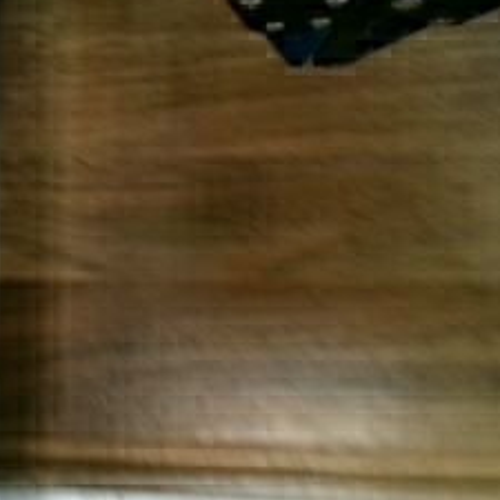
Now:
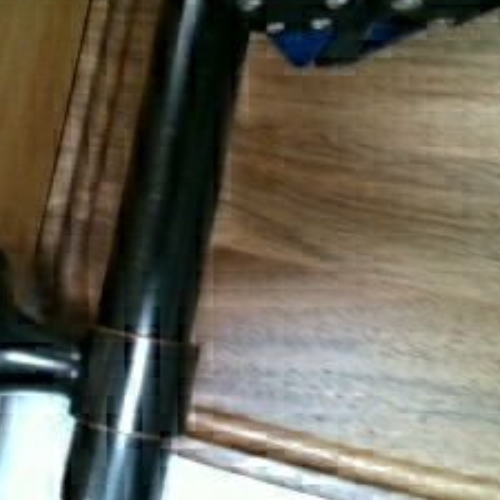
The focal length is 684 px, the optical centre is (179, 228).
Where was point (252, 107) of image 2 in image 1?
[14, 146]
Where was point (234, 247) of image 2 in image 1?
[16, 275]
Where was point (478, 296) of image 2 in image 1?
[231, 277]
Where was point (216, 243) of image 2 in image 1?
[0, 274]
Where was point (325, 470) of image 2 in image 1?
[122, 461]
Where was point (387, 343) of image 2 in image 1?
[160, 334]
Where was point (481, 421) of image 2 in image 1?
[249, 388]
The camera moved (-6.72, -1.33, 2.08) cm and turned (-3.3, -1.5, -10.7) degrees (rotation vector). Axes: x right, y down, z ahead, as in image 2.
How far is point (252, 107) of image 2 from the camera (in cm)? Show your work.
Same point in image 1: (14, 146)
Lens distortion: small
Corrected for the turn = (14, 146) rotated by (3.3, 1.5, 10.7) degrees = (53, 79)
Disparity in x = 53 - 252 = -199 px
Pixels from centre = 53 - 179 = -126 px
Depth = (focal length · move right - pixels from centre · move ahead) / disparity = (684 · (-6.72) - (-126) · 2.08) / (-199) = (-4596.48 - (-262.08)) / (-199) = -4334.4 / (-199) = 21.8 cm
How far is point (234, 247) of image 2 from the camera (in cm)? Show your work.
Same point in image 1: (16, 275)
Lens distortion: small
Corrected for the turn = (16, 275) rotated by (3.3, 1.5, 10.7) degrees = (33, 206)
Disparity in x = 33 - 234 = -201 px
Pixels from centre = 33 - 179 = -146 px
Depth = (focal length · move right - pixels from centre · move ahead) / disparity = (684 · (-6.72) - (-146) · 2.08) / (-201) = (-4596.48 - (-303.68)) / (-201) = -4292.8 / (-201) = 21.4 cm
